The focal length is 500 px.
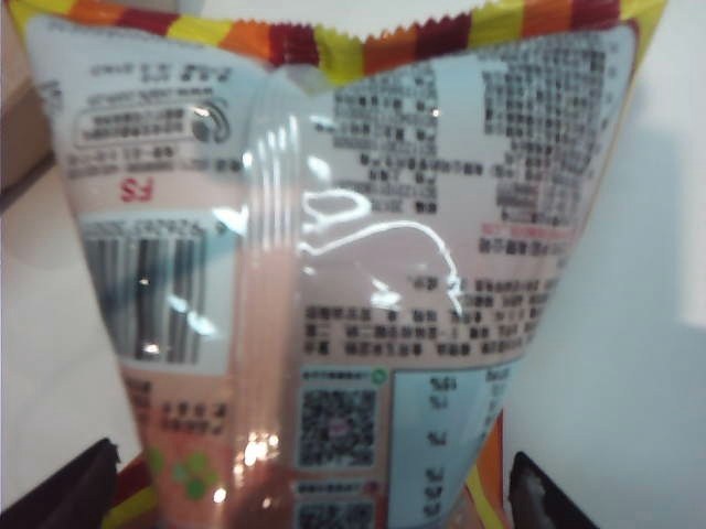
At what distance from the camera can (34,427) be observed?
8.79 inches

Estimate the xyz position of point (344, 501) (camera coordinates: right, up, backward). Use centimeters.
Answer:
(-0.2, -3.6, -7.7)

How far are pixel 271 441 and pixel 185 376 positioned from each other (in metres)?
0.017

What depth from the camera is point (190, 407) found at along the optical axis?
0.077m

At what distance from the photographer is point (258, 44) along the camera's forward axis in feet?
0.329

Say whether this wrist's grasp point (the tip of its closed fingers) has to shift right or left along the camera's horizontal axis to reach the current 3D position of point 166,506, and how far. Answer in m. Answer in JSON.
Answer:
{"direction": "left", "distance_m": 0.022}

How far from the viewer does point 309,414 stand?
3.00 inches

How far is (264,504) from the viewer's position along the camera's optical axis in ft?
0.249

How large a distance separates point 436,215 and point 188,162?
41mm

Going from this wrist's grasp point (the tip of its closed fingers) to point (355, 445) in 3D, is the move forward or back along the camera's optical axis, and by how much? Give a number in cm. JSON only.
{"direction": "back", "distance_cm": 1.9}

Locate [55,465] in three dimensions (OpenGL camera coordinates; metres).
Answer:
(-0.133, -0.089, -0.220)

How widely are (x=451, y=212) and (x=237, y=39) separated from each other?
0.058 m

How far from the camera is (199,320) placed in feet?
0.256

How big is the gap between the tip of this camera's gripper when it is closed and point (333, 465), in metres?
0.021

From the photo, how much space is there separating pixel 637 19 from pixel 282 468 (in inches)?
4.23

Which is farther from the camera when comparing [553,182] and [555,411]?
[555,411]

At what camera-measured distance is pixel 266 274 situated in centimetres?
7.7

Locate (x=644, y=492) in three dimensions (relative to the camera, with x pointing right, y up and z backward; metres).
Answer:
(0.079, -0.063, -0.138)

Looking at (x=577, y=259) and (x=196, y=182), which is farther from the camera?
(x=577, y=259)

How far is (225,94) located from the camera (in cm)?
8.4

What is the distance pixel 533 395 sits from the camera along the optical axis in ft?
0.484

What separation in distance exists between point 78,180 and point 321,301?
1.96 inches

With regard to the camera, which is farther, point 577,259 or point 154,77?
point 577,259

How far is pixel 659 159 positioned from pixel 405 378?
4.03 inches

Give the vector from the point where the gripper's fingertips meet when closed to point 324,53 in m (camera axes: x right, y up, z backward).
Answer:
(0.002, 0.078, -0.001)
